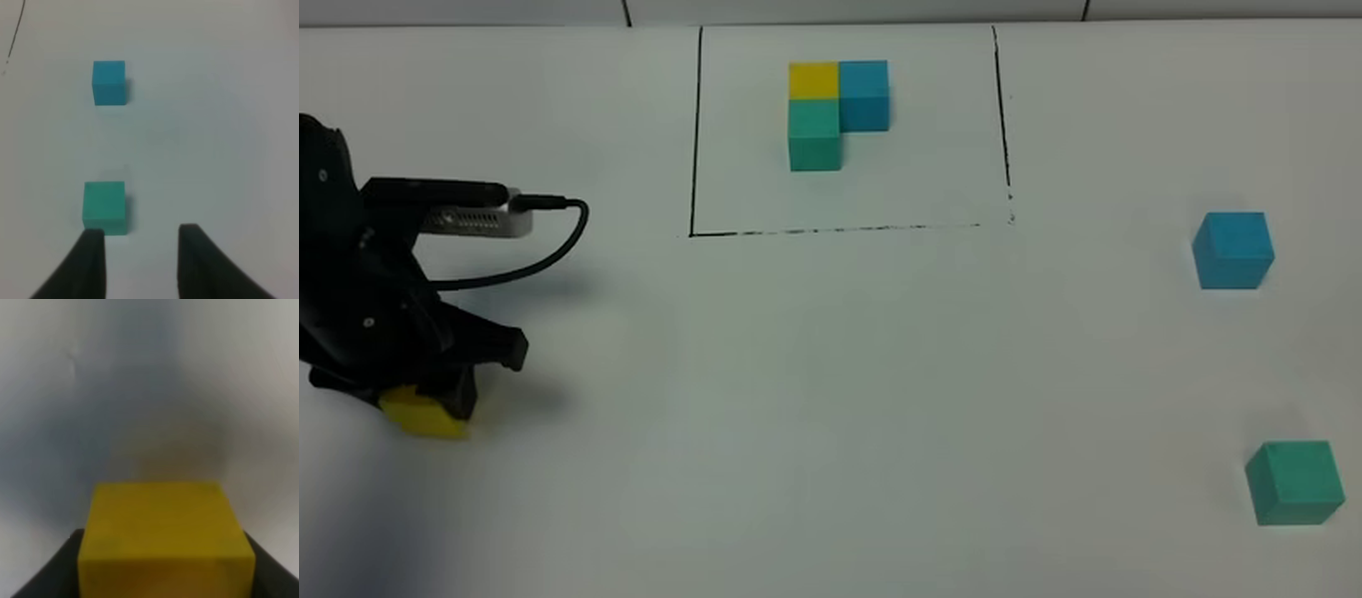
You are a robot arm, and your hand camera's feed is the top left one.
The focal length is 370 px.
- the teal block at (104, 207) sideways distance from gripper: 0.8 inches to the left
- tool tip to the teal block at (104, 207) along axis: 8.1 inches
